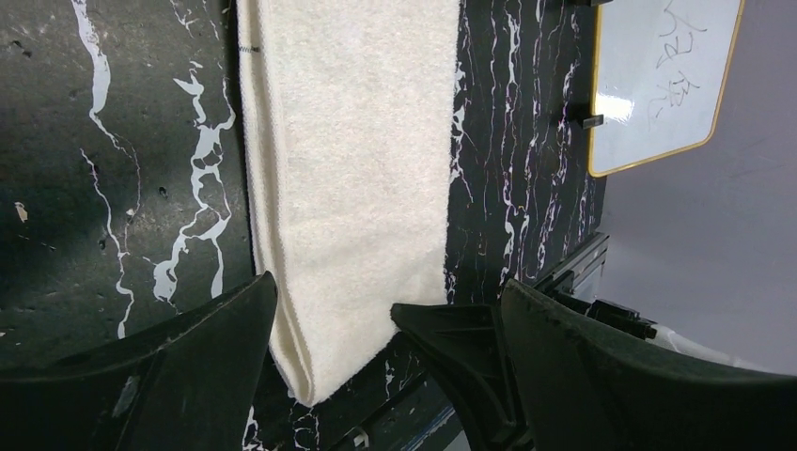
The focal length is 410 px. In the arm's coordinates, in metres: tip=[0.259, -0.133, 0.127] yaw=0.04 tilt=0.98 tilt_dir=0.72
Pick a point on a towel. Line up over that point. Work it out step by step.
Towel: at (350, 60)
Where the gripper would land: (230, 221)
Offset right in the picture ≈ 0.078 m
Offset up in the picture ≈ 0.084 m
Picture right, in the arm's axes = (cos(yaw), sin(yaw)) = (cos(0.04), sin(0.04)) = (0.999, 0.040)
Picture up, in the arm's axes = (-sin(yaw), cos(yaw)) = (-0.040, 0.999)
Move = offset right · picture right + offset up · picture up = 0.078 · (0.999, 0.040) + 0.084 · (-0.040, 0.999) = (0.075, 0.087) m
New position = tip + move = (0.259, -0.133) + (0.075, 0.087) = (0.334, -0.046) m
Length of the move = √(0.075² + 0.087²) = 0.115 m
Lined up before the move (within 0.02 m)? 0.115 ≥ 0.02, so no
